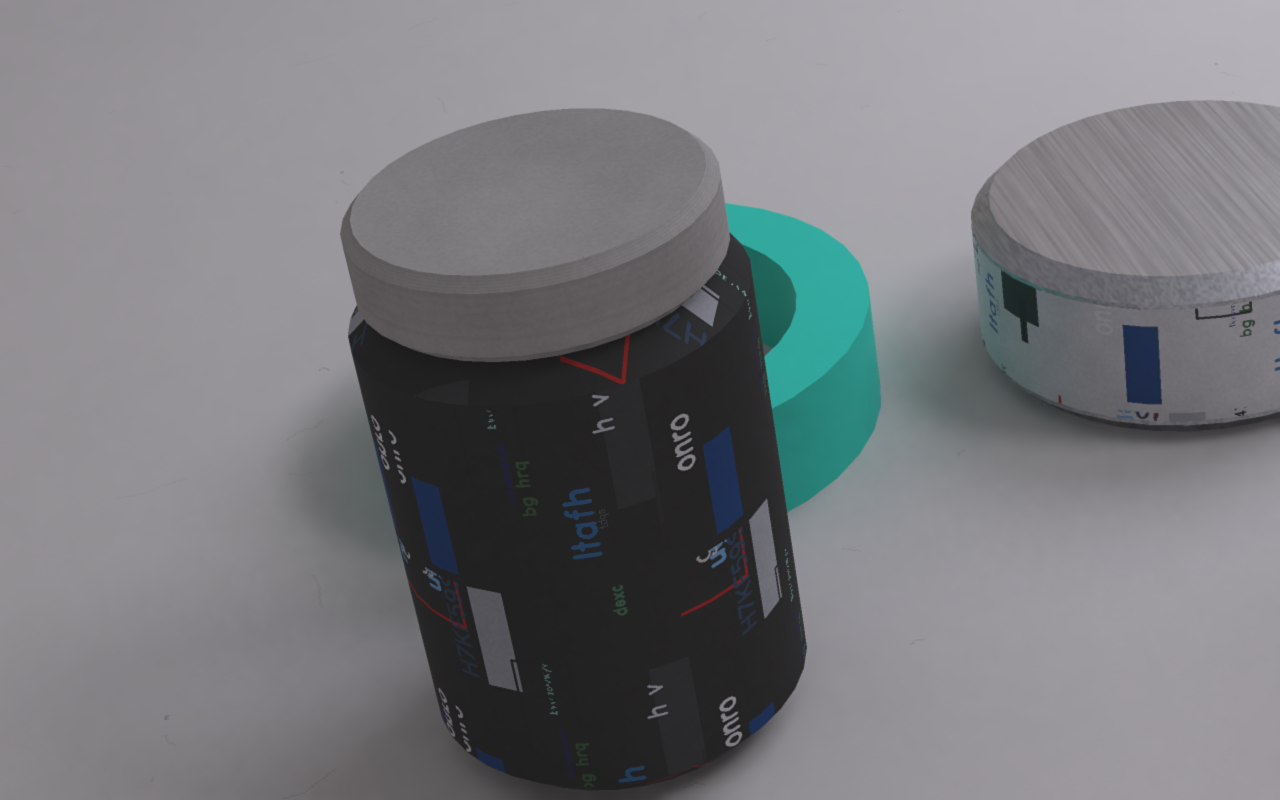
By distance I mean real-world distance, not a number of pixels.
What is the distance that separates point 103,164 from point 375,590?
0.243 meters

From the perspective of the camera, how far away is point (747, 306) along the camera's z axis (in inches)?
15.18

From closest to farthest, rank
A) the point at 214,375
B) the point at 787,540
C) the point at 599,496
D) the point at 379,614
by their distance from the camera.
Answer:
the point at 599,496 → the point at 787,540 → the point at 379,614 → the point at 214,375

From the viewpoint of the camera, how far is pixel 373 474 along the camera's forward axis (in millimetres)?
512

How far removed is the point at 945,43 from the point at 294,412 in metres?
0.220

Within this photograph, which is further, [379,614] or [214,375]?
[214,375]

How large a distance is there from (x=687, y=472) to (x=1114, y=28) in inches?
12.29

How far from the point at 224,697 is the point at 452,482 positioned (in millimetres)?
97

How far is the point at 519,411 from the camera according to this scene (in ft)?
1.207

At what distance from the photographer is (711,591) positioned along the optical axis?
393mm

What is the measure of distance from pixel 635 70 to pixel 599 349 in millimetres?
315

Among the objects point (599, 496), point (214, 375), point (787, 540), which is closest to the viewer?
point (599, 496)

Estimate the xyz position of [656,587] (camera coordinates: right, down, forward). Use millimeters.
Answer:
(3, 30, 387)

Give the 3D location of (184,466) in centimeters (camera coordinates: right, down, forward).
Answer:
(-9.8, 1.4, 52.7)

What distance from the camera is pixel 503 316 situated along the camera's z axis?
36.2 cm

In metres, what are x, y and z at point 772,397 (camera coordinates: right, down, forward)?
(0.025, 0.000, 0.468)

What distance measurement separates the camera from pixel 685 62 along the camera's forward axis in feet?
2.205

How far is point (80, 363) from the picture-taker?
57.5cm

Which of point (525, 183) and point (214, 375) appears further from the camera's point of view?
point (214, 375)

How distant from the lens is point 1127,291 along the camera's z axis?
0.464m

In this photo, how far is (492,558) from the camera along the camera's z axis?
0.385 metres

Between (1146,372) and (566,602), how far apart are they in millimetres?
143
